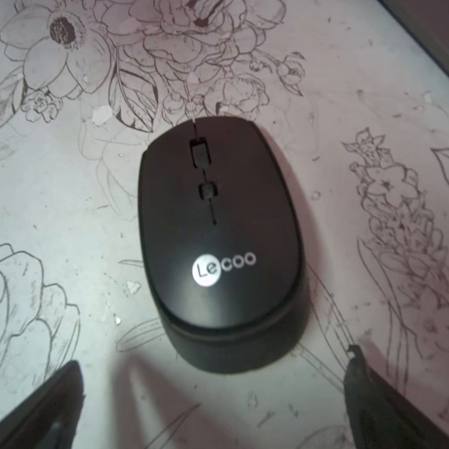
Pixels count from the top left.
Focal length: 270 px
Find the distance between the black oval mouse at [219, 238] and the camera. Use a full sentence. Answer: Relative to the camera, the black oval mouse at [219, 238] sits at a depth of 9 centimeters.
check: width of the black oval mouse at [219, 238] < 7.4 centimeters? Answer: yep
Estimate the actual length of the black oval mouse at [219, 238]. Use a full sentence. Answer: Judging from the image, the black oval mouse at [219, 238] is about 9 centimeters long.
